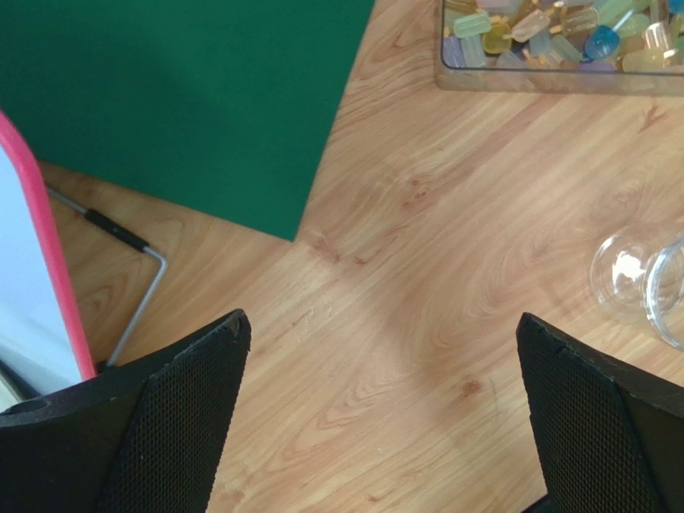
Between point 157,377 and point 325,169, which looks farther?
point 325,169

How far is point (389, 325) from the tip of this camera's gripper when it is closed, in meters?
0.243

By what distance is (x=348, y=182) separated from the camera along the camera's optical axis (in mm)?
381

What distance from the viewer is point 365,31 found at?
1.212 ft

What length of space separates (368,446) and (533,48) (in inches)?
13.87

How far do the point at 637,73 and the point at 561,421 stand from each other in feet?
1.001

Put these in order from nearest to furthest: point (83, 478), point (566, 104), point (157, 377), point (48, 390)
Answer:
point (83, 478)
point (157, 377)
point (48, 390)
point (566, 104)

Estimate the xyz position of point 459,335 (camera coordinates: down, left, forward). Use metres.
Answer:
(0.066, -0.099, 0.381)

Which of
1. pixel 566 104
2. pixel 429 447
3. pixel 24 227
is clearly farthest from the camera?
pixel 429 447

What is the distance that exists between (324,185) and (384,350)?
0.479 ft

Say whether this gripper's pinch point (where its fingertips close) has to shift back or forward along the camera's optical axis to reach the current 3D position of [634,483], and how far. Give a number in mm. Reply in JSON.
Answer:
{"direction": "back", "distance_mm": 75}

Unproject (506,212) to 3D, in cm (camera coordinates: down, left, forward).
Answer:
(-3.6, -13.5, 36.9)

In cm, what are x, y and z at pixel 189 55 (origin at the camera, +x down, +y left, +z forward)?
(-15.2, 11.5, 36.3)

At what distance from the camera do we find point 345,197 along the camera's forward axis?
15.05 inches

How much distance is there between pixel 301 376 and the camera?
398 millimetres

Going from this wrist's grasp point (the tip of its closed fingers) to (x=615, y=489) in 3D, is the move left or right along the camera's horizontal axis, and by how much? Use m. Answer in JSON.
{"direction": "right", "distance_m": 0.037}

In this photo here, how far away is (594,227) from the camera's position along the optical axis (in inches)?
14.25

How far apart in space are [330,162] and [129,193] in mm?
170

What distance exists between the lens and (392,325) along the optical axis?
386 millimetres

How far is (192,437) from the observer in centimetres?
10.7

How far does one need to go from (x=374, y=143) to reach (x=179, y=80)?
0.510 ft

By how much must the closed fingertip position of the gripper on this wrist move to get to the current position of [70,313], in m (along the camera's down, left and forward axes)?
(0.009, 0.150, 0.097)

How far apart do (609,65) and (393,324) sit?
264mm

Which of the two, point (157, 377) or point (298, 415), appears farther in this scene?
point (298, 415)

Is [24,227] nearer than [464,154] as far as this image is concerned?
Yes

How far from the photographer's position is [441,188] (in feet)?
1.224

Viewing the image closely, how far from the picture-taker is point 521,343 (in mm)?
138
